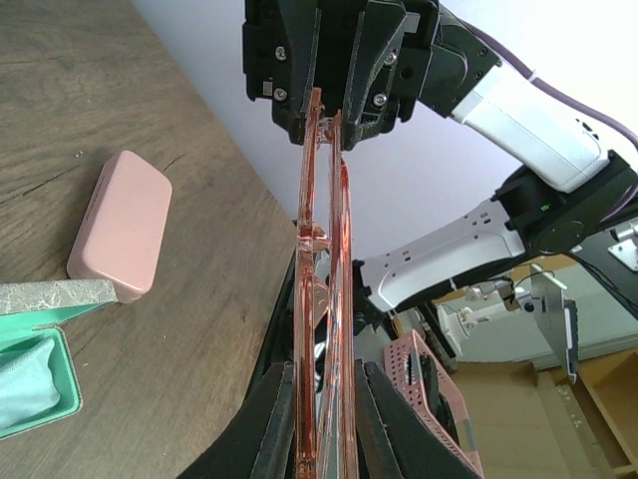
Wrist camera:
Input: I'd like to know how much farther pixel column 202, row 160 is than pixel column 175, row 395 from where the camera is. Tell me briefly.
Output: 9.1 in, approximately.
Input: I'd like to know how much farther pixel column 159, row 156 is than pixel column 51, row 292 from where the camera is. Tell me briefly.
Output: 11.3 in, approximately.
Input: I'd like to know how much farther pixel column 288, row 207 is than pixel column 147, row 321 from where the camera is. Tell me briefly.
Output: 18.0 in, approximately.
